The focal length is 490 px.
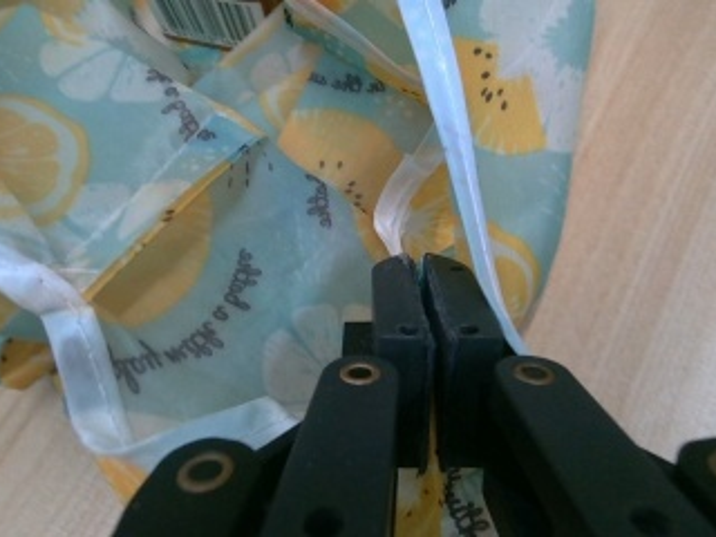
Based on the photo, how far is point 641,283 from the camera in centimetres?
12.9

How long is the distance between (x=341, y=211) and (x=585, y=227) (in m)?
0.069

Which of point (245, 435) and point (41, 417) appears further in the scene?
point (41, 417)

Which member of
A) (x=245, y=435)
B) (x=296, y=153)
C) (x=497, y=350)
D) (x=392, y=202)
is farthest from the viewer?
(x=296, y=153)

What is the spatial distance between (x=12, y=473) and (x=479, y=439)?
0.387 feet

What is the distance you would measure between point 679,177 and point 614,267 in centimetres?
3.6

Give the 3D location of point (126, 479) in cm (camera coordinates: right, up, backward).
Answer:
(-4.5, -4.1, -9.4)

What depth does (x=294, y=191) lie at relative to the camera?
0.137m

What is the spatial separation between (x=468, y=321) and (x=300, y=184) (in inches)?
2.92

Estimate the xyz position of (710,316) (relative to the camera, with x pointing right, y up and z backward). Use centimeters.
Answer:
(9.3, -1.3, -12.5)

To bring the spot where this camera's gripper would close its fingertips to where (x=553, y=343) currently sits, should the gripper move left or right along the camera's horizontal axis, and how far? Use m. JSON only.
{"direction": "right", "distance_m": 0.039}

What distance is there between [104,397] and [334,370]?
55 millimetres

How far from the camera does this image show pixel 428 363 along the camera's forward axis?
78 mm

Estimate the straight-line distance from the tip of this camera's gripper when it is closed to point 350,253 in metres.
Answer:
0.018

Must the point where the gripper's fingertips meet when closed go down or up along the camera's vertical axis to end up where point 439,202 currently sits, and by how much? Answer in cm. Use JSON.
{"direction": "up", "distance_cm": 2.4}

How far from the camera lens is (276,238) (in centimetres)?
11.6

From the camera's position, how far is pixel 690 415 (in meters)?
0.118

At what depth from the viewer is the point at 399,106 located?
0.474ft

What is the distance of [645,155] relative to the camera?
0.463ft

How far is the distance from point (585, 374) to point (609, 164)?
63mm

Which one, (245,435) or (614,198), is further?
(614,198)

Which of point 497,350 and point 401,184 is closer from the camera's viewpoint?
point 497,350

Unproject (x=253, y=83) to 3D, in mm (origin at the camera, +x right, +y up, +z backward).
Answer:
(-32, 57, -150)

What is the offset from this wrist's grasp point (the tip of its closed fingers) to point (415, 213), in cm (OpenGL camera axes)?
(0.2, 2.1, -0.3)

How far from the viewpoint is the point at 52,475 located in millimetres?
122

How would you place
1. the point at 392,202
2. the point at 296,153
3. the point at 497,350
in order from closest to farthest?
1. the point at 497,350
2. the point at 392,202
3. the point at 296,153

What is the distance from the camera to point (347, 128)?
144 mm
